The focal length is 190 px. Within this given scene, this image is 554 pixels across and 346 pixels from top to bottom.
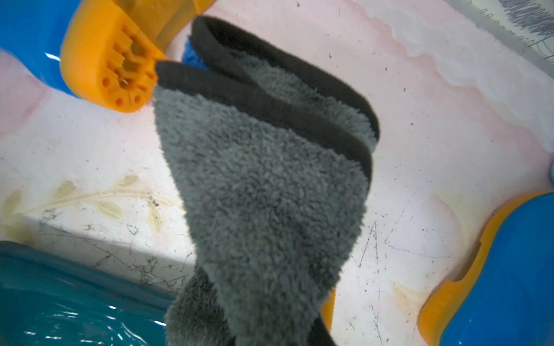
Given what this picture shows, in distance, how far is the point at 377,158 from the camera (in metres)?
0.223

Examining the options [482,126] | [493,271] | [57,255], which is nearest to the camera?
[57,255]

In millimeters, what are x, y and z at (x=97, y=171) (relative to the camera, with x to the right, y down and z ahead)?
(-175, 1, 192)

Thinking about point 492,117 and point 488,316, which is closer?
point 488,316

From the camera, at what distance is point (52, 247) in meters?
0.186

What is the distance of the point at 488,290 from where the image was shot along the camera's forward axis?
0.200 m

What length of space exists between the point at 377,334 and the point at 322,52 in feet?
0.998

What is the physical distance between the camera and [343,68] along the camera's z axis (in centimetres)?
22.1

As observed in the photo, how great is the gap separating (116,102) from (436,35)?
1.159 feet

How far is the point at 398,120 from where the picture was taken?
0.744 feet

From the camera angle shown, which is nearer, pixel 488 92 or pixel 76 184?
pixel 76 184

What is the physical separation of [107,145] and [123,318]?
15.3 cm

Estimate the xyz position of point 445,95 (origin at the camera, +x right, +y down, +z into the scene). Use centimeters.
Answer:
(20.8, -8.5, 23.5)

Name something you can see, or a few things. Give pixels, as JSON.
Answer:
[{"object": "grey cloth", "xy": [264, 195]}]

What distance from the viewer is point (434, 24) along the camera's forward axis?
236 millimetres

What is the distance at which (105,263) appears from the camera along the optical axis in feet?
0.624

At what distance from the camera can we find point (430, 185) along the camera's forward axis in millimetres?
229

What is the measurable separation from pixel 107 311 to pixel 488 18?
52.0 cm
